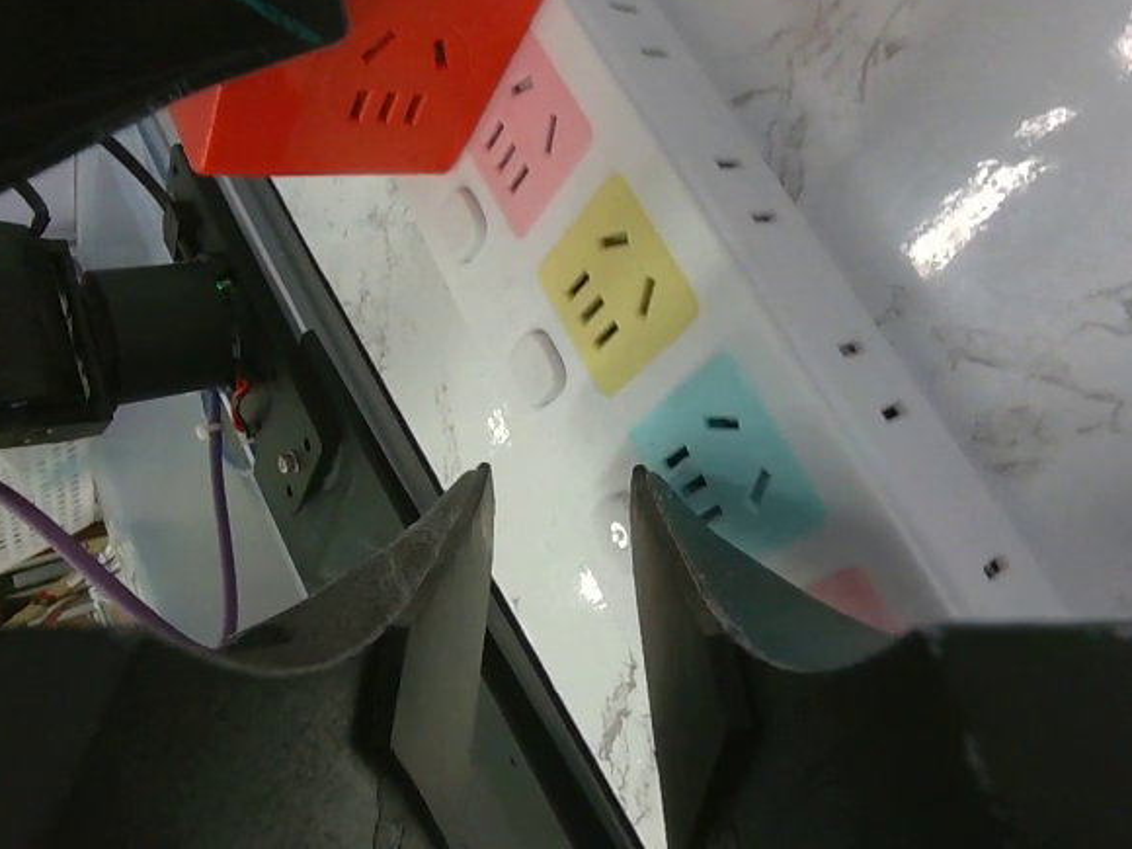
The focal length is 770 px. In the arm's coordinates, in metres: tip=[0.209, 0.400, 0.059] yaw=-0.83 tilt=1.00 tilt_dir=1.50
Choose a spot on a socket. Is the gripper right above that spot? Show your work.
Socket: pixel (623, 301)
Spot straight below the gripper: (621, 469)
Error right in the image ≈ 0.002 m
Error up in the image ≈ 0.035 m
Image right, in the arm's axes = (cos(yaw), sin(yaw)) = (cos(-0.83), sin(-0.83)) = (0.675, -0.738)
Image up, in the arm's axes = (-sin(yaw), cos(yaw)) = (0.738, 0.675)
Move = error right · image right + error up · image up = 0.002 · (0.675, -0.738) + 0.035 · (0.738, 0.675) = (0.027, 0.022) m
New position = tip + move = (0.209, 0.400) + (0.027, 0.022) = (0.236, 0.422) m
Distance to move = √(0.027² + 0.022²) = 0.035 m
Lined up (within 0.02 m)? 0.035 ≥ 0.02, so no
